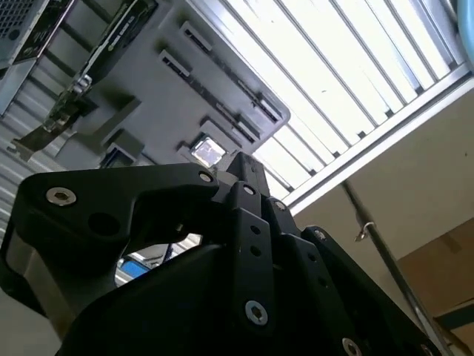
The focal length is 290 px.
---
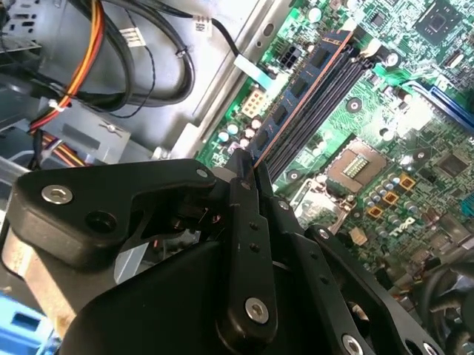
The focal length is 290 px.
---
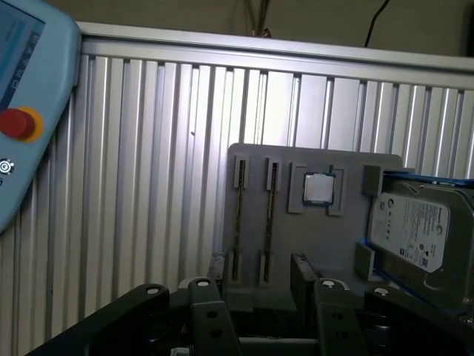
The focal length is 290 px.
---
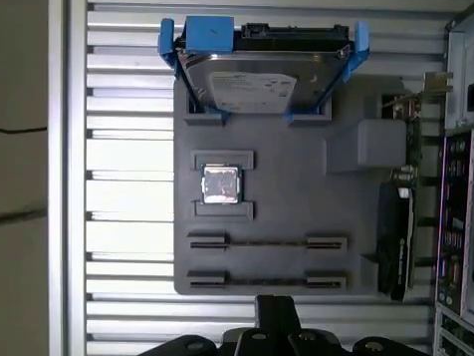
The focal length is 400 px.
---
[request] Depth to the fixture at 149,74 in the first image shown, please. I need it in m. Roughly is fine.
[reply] In camera coordinates, the fixture at 149,74 in the first image shown has a depth of 0.3 meters.
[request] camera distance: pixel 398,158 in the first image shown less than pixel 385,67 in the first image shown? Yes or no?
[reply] No
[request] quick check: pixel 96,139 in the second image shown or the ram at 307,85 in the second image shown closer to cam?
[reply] Out of pixel 96,139 in the second image shown and the ram at 307,85 in the second image shown, closest to the camera is the ram at 307,85 in the second image shown.
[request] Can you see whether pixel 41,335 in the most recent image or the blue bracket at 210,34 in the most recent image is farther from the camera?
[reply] Of the pair pixel 41,335 in the most recent image and the blue bracket at 210,34 in the most recent image, the one farther out is pixel 41,335 in the most recent image.
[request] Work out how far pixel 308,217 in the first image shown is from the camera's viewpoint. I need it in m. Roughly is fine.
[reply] The distance between the lens and pixel 308,217 in the first image shown is 1.5 meters.
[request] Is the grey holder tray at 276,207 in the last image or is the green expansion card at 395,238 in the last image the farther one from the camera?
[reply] Between the grey holder tray at 276,207 in the last image and the green expansion card at 395,238 in the last image, the one lying at greater depth is the grey holder tray.
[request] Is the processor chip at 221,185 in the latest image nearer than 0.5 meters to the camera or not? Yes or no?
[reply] Yes
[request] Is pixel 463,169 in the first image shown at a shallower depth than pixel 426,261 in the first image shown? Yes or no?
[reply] Yes
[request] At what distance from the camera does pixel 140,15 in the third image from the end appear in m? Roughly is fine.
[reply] Pixel 140,15 in the third image from the end sits 0.2 meters from the camera.
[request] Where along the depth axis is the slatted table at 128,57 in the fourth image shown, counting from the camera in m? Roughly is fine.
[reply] The depth of the slatted table at 128,57 in the fourth image shown is 0.4 meters.
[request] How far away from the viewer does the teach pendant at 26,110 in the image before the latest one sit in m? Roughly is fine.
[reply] Looking through the camera, the teach pendant at 26,110 in the image before the latest one is about 0.3 meters away.
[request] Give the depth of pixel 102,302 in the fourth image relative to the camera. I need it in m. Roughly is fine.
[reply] Pixel 102,302 in the fourth image is at a depth of 0.4 meters.
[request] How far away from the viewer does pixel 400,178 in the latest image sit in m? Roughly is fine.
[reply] Looking through the camera, pixel 400,178 in the latest image is about 0.3 meters away.
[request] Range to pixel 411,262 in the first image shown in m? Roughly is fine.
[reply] The depth of pixel 411,262 in the first image shown is 1.6 meters.
